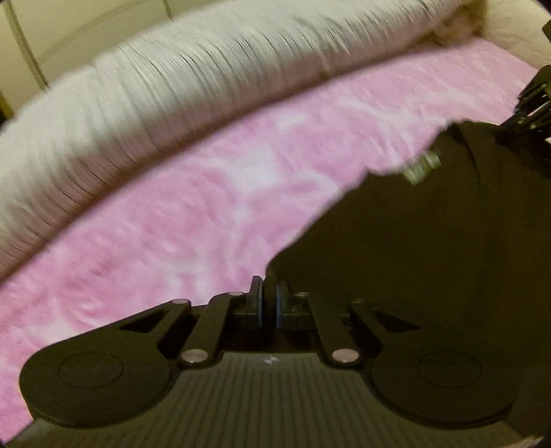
Q1. Which has more distance from the camera: the spot at <94, 337> or the spot at <427, 82>?
A1. The spot at <427, 82>

Q2. Is the spot at <172, 174> set back farther from the camera than the spot at <327, 69>?
A2. No

Q3. Please estimate how far the spot at <127, 301> lies from the spot at <437, 343>. Roughly is fine.
A3. 9 inches

